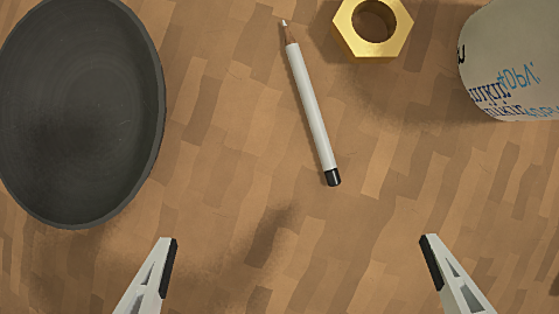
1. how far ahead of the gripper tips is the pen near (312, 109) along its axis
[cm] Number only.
9
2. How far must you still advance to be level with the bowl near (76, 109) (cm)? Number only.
10
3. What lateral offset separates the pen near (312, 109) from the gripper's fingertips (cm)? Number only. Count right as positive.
+1
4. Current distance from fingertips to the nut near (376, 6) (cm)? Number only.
13
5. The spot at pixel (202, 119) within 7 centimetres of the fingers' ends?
no
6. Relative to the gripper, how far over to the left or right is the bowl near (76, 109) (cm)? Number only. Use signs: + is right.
-14
